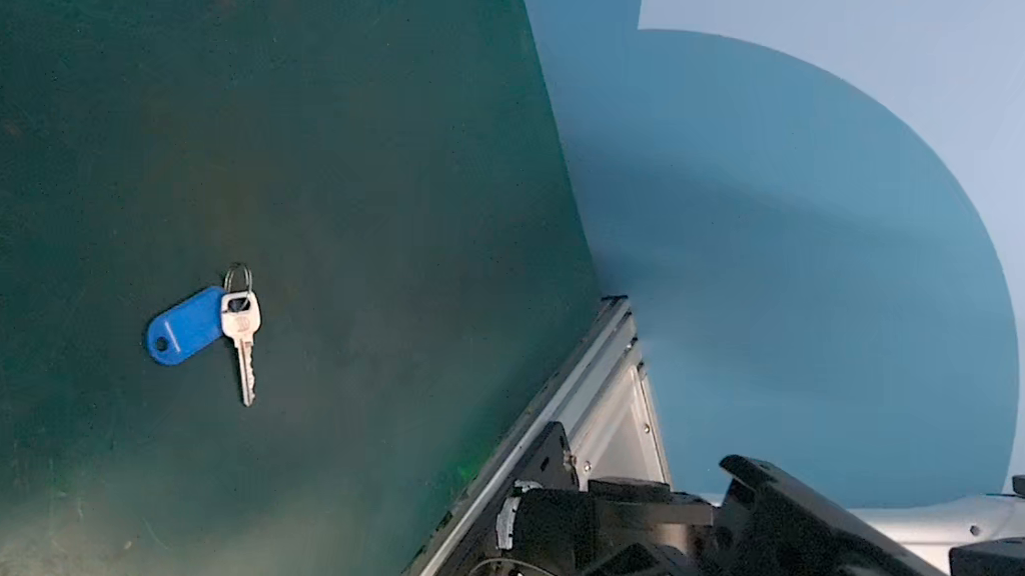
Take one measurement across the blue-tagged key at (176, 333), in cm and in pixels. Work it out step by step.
Physical size ≈ 3.6 cm
Edge pixels: (148, 350), (219, 309)
Apparent size = √((219 − 148)² + (350 − 309)²) = 82 px
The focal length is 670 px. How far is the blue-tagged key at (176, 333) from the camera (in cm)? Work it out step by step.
Distance from the camera = focal length × physical size ÷ apparent size = 670 × 3.6 ÷ 82 = 29.4 cm
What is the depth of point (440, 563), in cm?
44.0
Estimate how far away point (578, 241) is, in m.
0.654
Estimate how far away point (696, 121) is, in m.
0.630
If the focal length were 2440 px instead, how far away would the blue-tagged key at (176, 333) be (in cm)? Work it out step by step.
Distance from the camera = focal length × physical size ÷ apparent size = 2440 × 3.6 ÷ 82 = 107.1 cm
